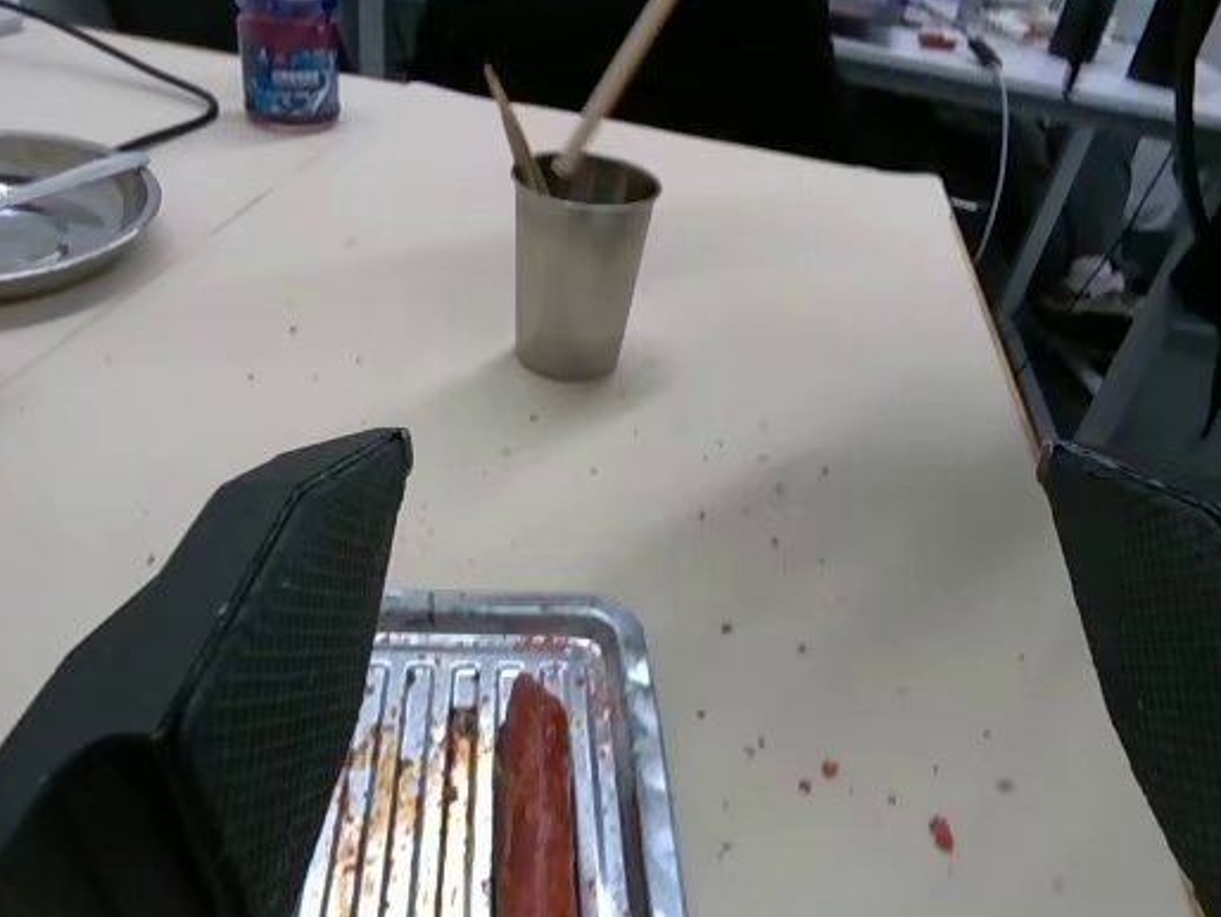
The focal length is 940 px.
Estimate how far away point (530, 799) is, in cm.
22.6
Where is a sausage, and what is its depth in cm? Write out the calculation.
Pixel: (533, 844)
Endpoints: (496, 826), (572, 824)
Size in the image = √((572 − 496)² + (826 − 824)²) = 76 px
Actual size ≈ 1.8 cm
Distance = focal length × actual size / size in the image = 940 × 1.8 / 76 = 22.3 cm
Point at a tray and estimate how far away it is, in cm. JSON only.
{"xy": [395, 903], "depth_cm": 21.5}
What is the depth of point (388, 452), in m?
0.096
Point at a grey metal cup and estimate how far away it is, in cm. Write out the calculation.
Pixel: (580, 238)
Endpoints: (586, 155), (586, 378)
Size in the image = 378 − 155 = 223 px
Actual size ≈ 9.5 cm
Distance = focal length × actual size / size in the image = 940 × 9.5 / 223 = 40.0 cm
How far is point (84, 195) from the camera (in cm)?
46.2
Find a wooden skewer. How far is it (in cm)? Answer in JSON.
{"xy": [523, 155], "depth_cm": 38.2}
